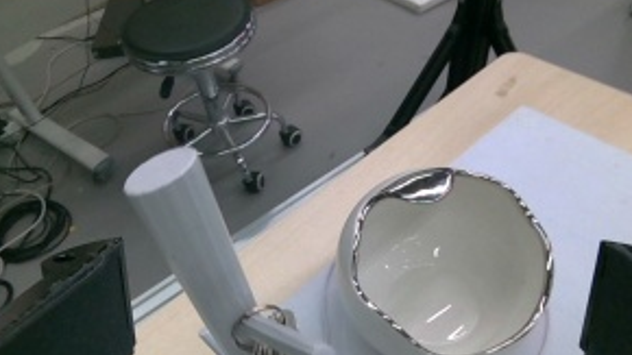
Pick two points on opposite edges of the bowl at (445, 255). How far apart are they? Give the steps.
Actual size ≈ 13.2 cm
Opposite edges: (336, 270), (552, 270)
Size in pixels = 552 - 336 = 216 px
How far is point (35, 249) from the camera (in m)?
1.310
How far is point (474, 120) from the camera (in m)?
0.526
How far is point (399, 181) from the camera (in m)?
0.294
